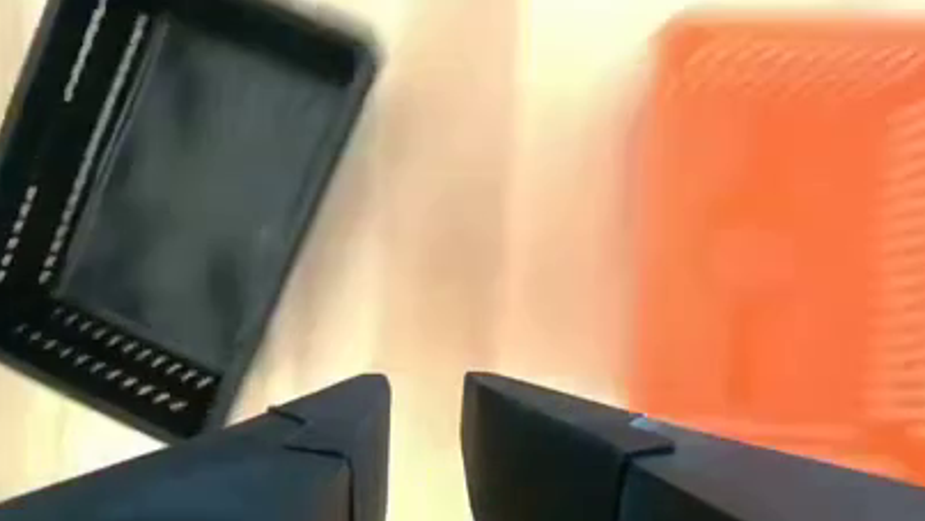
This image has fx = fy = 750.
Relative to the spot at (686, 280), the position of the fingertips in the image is lower.
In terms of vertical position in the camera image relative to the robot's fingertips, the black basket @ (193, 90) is further up.
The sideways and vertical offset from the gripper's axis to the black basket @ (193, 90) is 3.0 inches left and 1.0 inches up.
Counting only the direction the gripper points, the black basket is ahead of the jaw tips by 8.1 inches.
